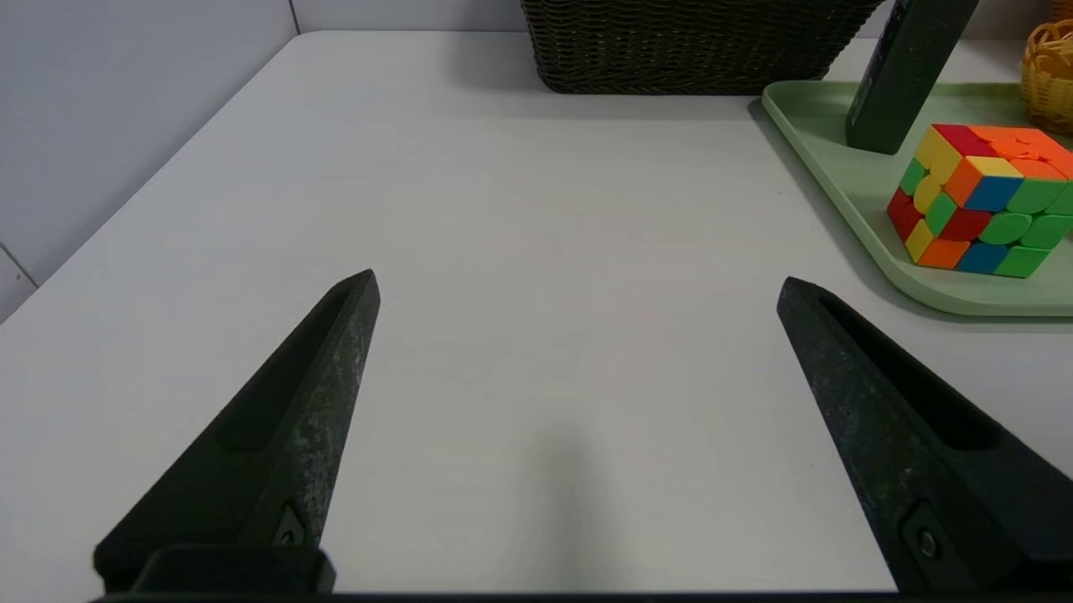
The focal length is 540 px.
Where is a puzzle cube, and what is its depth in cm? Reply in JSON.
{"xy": [982, 202], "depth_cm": 24.9}
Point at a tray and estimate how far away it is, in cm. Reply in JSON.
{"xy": [858, 174], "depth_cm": 34.8}
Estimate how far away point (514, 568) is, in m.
0.17
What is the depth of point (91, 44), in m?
0.31
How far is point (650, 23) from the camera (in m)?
0.39
